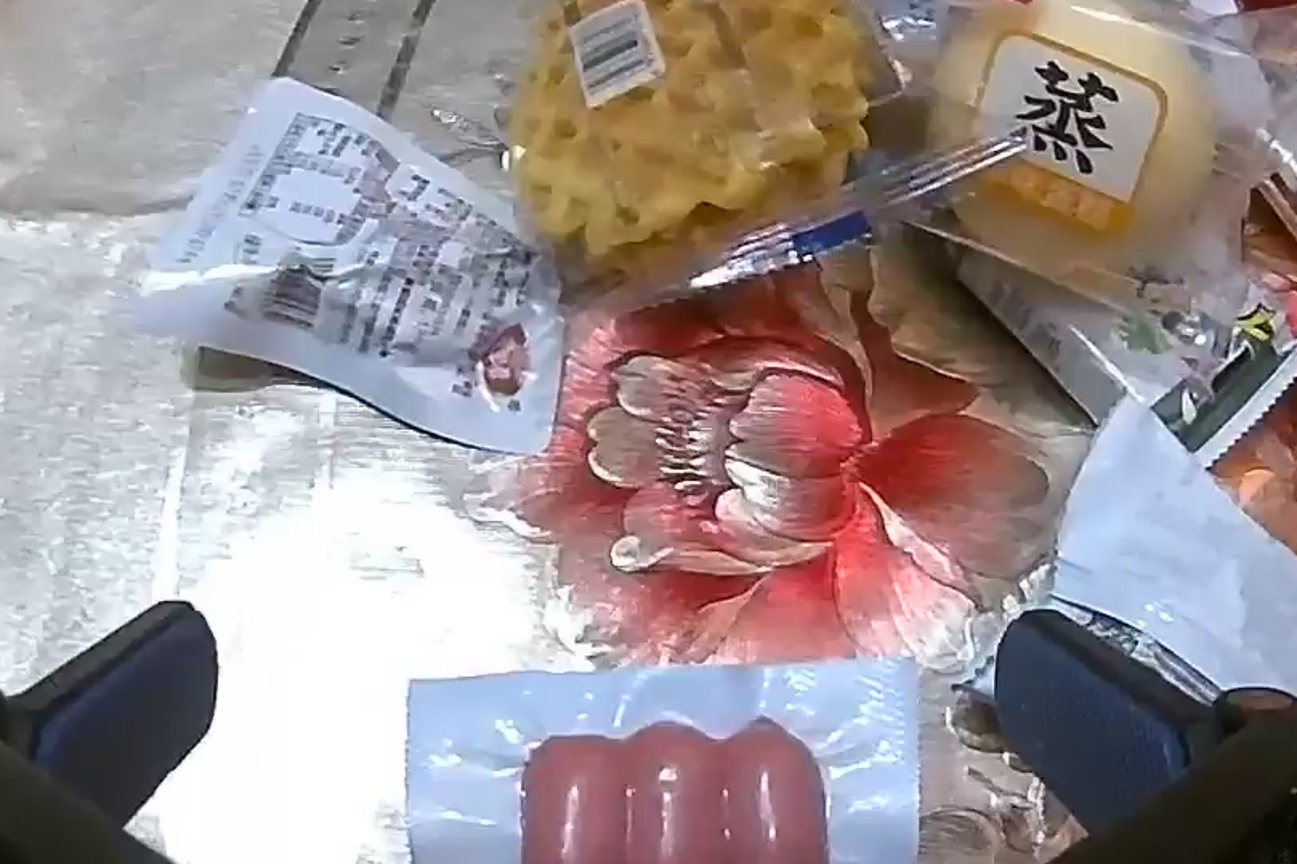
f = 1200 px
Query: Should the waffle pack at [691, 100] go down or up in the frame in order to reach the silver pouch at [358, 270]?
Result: down
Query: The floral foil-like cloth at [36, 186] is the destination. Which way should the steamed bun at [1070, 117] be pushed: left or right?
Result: left
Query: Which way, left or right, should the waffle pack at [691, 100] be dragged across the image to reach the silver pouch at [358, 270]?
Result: left
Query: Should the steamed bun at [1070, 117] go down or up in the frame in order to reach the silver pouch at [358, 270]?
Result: down
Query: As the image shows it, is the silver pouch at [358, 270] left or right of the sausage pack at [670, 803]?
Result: left
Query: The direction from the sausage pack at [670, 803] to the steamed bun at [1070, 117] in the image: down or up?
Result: up
